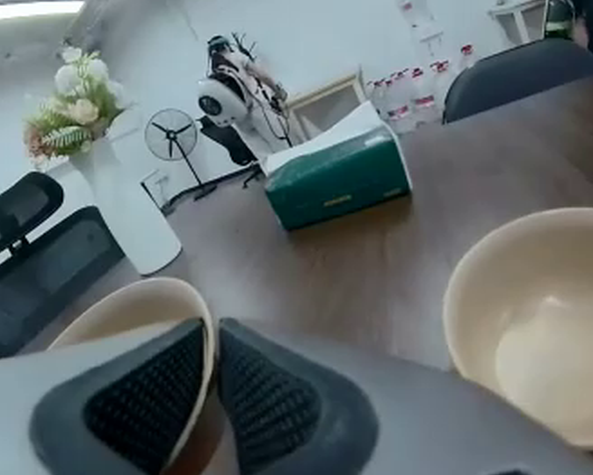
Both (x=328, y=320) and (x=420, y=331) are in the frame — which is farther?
(x=328, y=320)

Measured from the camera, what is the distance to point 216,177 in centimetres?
379.5

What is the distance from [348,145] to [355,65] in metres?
2.824

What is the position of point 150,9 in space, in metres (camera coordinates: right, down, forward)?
(-1.783, -3.028, 2.490)

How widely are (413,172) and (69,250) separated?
856mm

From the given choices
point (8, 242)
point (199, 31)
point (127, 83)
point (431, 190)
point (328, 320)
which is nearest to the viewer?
point (328, 320)

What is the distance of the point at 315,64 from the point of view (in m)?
2.615

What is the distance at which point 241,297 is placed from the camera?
0.926 feet

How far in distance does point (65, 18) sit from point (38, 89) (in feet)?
3.376

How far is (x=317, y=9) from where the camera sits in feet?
7.444

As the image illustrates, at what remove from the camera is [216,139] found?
2869mm

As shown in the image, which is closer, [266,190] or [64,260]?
[266,190]

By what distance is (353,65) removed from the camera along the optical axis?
8.334 ft

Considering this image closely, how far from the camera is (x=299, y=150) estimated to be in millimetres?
345

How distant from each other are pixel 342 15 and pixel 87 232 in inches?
115.75

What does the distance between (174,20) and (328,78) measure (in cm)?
215.1

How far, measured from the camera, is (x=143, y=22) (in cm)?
261.2

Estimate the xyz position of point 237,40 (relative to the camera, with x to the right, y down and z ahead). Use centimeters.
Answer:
(-57.0, -226.4, 260.5)

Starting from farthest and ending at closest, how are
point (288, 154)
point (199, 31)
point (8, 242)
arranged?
point (199, 31)
point (8, 242)
point (288, 154)

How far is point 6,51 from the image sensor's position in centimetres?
149.8

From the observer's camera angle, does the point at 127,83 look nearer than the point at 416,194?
No

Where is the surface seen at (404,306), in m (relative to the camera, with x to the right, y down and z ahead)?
(0.077, 0.049, 0.202)

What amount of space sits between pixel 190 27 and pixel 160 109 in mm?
1307
